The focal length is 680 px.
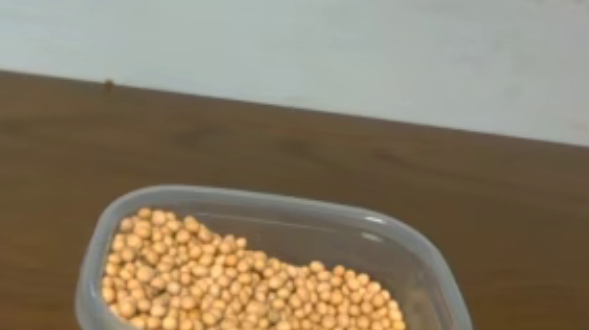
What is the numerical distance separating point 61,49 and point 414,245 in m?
0.388

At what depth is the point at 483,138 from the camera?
0.648 m

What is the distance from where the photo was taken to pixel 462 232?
1.592 feet

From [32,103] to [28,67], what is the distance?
6.2 cm

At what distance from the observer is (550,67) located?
25.32 inches

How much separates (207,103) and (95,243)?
0.336 m

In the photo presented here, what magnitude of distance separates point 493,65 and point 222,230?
394mm

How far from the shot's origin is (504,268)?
456 millimetres

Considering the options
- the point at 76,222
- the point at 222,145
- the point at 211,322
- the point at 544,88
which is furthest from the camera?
the point at 544,88

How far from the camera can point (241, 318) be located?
272 millimetres

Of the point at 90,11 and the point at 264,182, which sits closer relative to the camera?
the point at 264,182

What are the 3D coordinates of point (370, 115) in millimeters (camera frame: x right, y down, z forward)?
(68, -44, 642)

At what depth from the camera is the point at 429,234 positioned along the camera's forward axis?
0.473 m

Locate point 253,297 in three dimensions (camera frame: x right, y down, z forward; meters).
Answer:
(-0.018, 0.057, 0.288)

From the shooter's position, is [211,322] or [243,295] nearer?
[211,322]

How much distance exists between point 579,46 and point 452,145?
0.144 metres

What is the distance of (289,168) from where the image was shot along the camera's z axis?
519mm

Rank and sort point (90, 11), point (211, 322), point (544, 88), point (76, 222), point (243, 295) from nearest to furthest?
1. point (211, 322)
2. point (243, 295)
3. point (76, 222)
4. point (90, 11)
5. point (544, 88)

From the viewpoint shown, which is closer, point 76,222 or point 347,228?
point 347,228

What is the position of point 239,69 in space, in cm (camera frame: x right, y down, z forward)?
(-5.1, -8.4, 60.7)

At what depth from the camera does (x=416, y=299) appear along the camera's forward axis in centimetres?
31.3

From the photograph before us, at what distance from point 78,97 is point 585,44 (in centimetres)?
44.7

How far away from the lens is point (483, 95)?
64.7 cm
